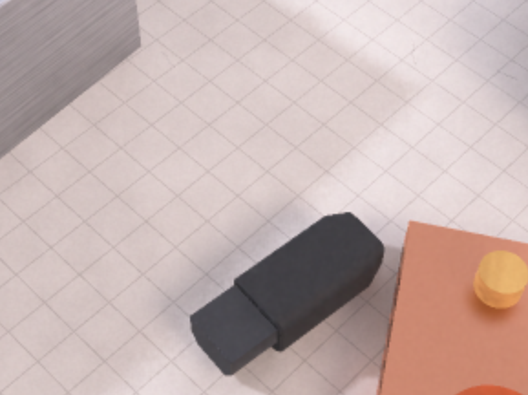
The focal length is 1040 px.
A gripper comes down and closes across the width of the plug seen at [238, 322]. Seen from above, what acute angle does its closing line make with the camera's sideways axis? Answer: 49 deg
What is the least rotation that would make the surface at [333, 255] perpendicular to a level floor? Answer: 90 deg
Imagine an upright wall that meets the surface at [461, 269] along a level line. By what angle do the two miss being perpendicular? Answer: 0 deg
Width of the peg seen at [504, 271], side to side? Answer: 1 cm
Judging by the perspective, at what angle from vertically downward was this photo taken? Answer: 34 deg
